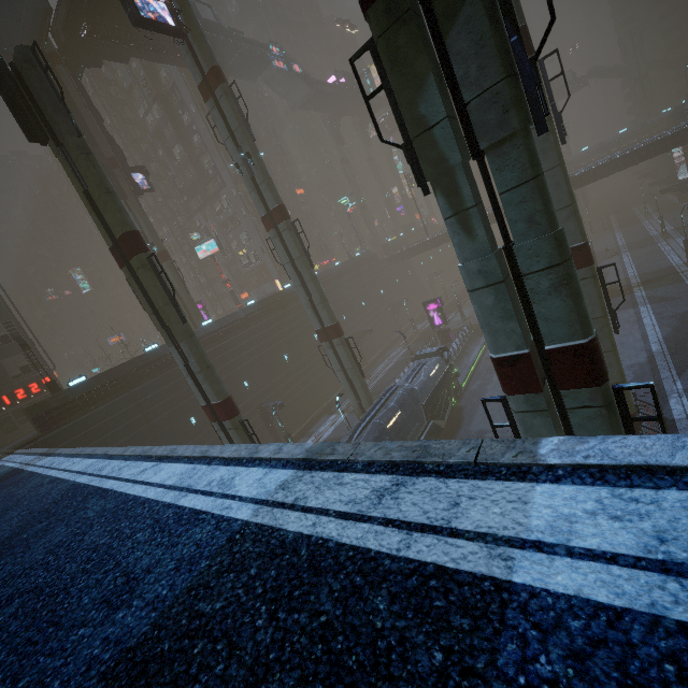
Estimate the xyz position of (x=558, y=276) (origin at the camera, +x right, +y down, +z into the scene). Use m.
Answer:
(4.42, -1.39, 7.10)

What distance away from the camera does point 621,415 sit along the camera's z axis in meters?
7.85

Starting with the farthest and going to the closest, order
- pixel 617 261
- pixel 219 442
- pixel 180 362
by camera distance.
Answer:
pixel 617 261 > pixel 219 442 > pixel 180 362

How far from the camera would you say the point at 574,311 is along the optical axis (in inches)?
284

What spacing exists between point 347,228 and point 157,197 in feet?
116

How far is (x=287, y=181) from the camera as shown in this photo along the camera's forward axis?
2325 inches

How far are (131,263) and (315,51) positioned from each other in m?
85.8

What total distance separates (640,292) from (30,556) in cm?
4269

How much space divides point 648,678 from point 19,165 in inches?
4097

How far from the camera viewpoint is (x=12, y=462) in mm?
15055

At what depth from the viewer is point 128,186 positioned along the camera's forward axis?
3181 cm

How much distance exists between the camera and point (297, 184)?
199 ft

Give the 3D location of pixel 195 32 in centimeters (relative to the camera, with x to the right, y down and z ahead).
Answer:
(-918, -1920, 2122)

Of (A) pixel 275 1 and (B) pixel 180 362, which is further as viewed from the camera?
(A) pixel 275 1

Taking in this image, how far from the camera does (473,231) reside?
764 cm

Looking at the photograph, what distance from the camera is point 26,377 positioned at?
30047 millimetres

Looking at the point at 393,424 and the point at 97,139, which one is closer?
the point at 393,424

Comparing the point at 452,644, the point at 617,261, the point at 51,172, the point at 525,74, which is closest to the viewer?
the point at 452,644

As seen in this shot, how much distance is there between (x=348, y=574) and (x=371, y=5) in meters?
9.40

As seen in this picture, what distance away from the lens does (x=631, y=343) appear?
25.1m

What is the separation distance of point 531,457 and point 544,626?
106cm

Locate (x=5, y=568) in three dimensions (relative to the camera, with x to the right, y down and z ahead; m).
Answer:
(-4.47, 2.96, 4.55)

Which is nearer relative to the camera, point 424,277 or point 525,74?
point 525,74
